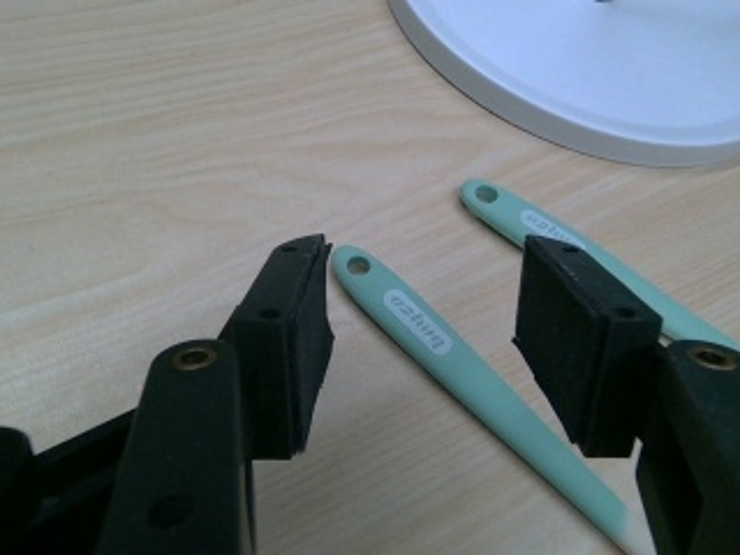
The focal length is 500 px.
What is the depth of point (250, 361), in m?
0.077
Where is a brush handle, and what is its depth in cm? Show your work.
Position in the image: (380, 294)
Endpoints: (477, 418), (508, 387)
Apparent size = √((508 - 477)² + (418 - 387)²) = 44 px
Physical size ≈ 1.2 cm
Depth = focal length × physical size / apparent size = 500 × 1.2 / 44 = 13.6 cm
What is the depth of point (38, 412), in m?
0.123
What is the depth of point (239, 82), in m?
0.189
